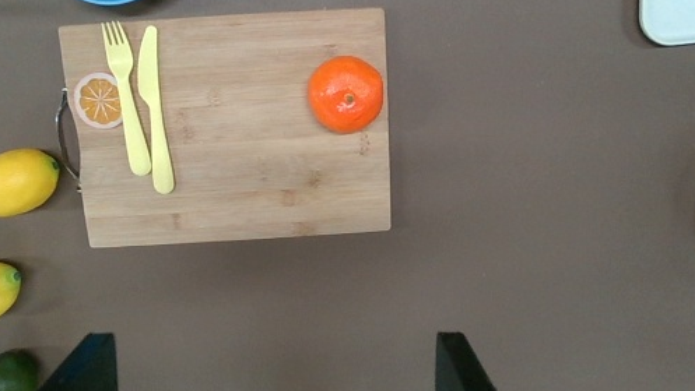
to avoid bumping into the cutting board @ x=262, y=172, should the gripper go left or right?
Right
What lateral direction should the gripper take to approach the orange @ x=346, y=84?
Right
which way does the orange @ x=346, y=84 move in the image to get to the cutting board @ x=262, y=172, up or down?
Down
